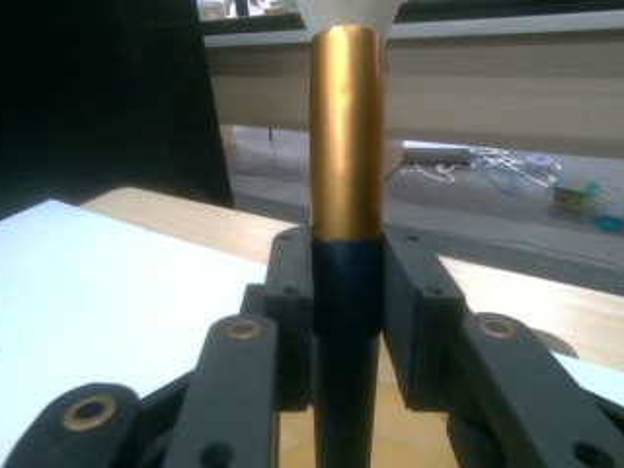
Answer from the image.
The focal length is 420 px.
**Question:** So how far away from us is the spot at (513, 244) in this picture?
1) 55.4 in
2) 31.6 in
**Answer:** 1)

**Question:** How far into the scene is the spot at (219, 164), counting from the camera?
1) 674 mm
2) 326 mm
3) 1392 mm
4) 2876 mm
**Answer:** 3)

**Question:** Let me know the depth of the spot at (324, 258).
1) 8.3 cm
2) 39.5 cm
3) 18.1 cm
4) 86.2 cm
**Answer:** 1)

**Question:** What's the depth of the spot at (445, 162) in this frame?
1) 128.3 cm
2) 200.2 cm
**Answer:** 2)

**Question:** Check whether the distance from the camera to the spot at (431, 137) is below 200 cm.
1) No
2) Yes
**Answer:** 2)

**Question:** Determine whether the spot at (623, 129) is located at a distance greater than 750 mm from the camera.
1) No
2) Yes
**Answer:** 2)

